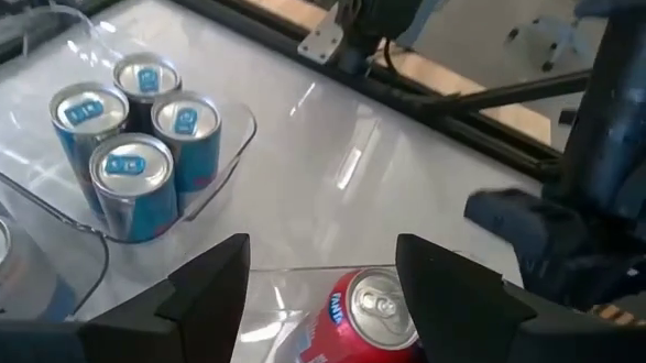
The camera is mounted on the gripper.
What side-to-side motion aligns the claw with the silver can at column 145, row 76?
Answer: Left 11.7 centimeters
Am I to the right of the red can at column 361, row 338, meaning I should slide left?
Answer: No
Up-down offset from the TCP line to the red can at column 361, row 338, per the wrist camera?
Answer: Down 9.8 centimeters
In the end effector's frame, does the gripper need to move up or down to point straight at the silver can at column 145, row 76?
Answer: Up
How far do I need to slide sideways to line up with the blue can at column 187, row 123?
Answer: Left 8.4 centimeters
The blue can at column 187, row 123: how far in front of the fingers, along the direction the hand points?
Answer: 14.4 centimeters
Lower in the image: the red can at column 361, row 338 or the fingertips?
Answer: The red can at column 361, row 338
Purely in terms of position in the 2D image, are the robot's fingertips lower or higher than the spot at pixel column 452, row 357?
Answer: Higher
